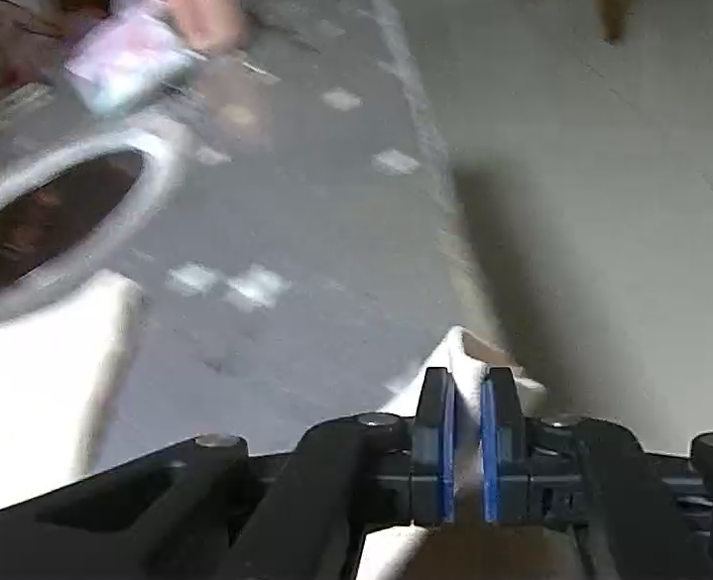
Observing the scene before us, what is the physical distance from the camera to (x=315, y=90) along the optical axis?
0.598m

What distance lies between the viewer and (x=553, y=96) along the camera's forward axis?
6.381 feet

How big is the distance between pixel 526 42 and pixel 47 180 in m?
1.993

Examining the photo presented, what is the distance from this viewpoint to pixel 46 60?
328.6 centimetres

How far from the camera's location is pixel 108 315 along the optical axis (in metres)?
0.401

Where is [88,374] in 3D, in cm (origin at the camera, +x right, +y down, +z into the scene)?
(-13.9, 4.5, 36.4)

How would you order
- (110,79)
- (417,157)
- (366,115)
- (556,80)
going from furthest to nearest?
1. (556,80)
2. (110,79)
3. (366,115)
4. (417,157)

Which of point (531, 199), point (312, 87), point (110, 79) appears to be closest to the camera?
point (312, 87)

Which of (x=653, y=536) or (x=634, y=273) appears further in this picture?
(x=634, y=273)

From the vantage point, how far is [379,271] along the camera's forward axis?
368mm

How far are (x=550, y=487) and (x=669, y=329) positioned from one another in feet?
3.818

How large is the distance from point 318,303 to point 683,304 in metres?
0.998

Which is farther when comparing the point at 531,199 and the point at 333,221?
the point at 531,199

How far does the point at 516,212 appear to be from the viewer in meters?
1.575

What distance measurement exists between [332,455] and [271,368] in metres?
0.246

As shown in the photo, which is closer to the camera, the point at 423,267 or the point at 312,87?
the point at 423,267

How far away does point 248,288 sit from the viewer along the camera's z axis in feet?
1.297

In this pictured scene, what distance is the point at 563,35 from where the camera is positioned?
2.280m

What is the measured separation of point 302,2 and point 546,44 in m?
1.597

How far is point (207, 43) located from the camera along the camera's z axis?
0.812 metres

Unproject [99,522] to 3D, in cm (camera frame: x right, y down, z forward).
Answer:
(-3.0, 2.7, 7.8)

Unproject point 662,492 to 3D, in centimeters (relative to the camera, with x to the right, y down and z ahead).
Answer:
(3.3, 2.3, 7.5)

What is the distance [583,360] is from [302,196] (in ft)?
2.767
